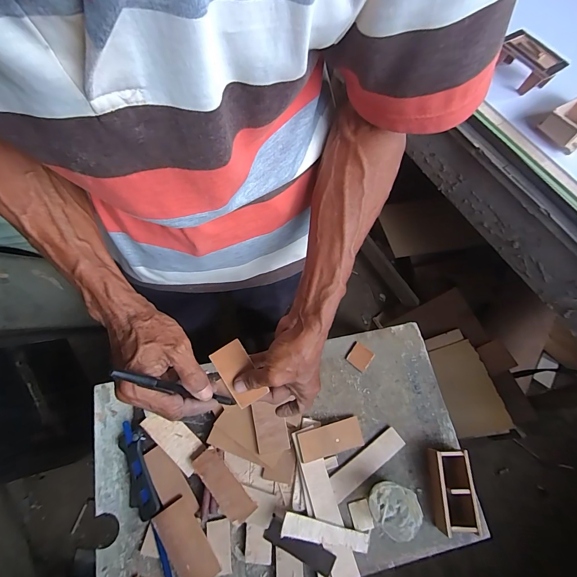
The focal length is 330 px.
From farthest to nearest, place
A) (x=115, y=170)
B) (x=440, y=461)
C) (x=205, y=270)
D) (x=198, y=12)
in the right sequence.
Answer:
(x=440, y=461) > (x=205, y=270) > (x=115, y=170) > (x=198, y=12)

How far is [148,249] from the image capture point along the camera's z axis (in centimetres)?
37.6

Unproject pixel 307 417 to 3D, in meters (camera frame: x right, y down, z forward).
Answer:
(0.031, 0.211, 0.534)

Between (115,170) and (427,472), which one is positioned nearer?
(115,170)

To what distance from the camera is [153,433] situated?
506 mm

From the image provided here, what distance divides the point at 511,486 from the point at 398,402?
83.1 cm

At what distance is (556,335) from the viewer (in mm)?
1247

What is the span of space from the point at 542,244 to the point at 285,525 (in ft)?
2.133

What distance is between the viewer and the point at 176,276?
1.382 ft

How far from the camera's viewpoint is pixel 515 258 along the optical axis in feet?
2.205

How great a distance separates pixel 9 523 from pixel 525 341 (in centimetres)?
168.7

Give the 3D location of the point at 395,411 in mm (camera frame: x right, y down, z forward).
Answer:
(184, 211, 559)

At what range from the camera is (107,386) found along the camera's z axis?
21.14 inches

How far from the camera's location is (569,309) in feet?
2.057

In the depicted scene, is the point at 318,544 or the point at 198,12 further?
the point at 318,544

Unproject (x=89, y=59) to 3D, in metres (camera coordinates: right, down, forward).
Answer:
(-0.088, -0.102, 0.145)

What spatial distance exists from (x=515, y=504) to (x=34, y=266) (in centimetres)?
158.1

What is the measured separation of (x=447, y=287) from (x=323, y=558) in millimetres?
995

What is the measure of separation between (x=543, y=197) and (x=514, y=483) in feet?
3.147

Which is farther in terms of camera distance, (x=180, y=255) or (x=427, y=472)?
(x=427, y=472)

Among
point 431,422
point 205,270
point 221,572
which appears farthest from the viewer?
point 431,422

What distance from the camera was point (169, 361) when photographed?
1.009ft

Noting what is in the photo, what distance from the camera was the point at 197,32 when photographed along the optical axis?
145 millimetres
